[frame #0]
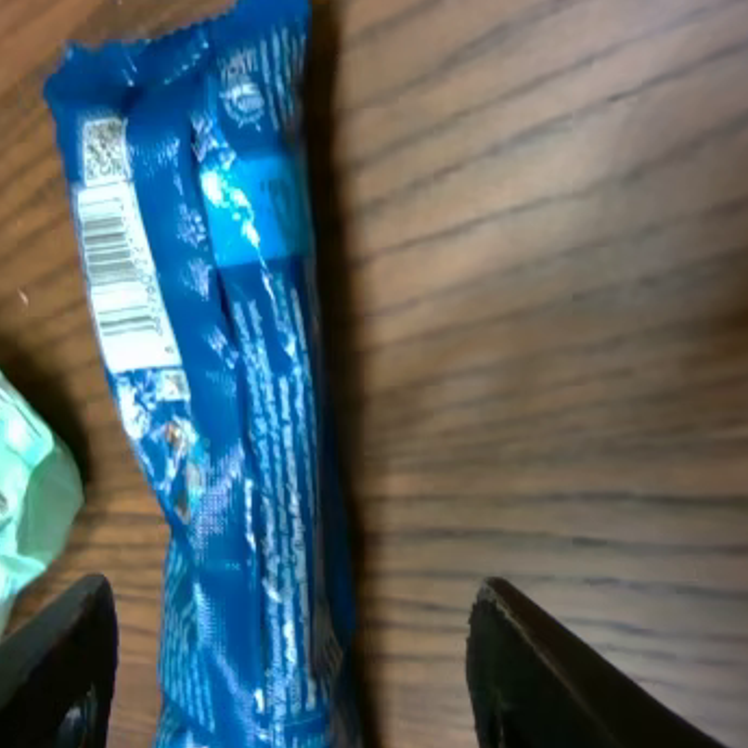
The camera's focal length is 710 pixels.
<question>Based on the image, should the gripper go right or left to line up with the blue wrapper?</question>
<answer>left</answer>
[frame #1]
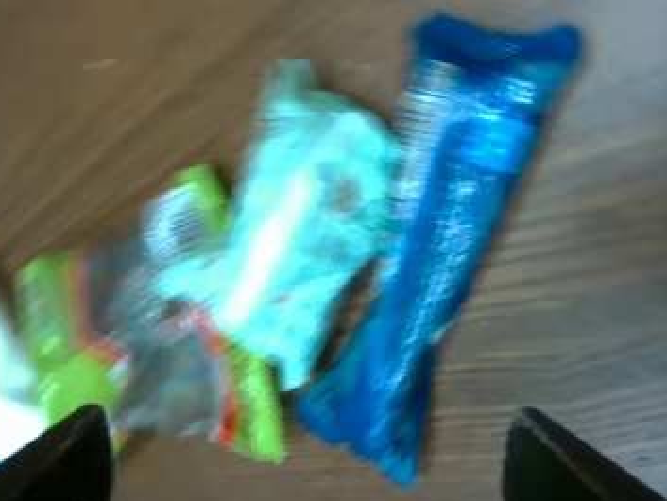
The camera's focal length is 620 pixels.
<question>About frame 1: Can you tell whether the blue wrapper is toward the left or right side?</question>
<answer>right</answer>
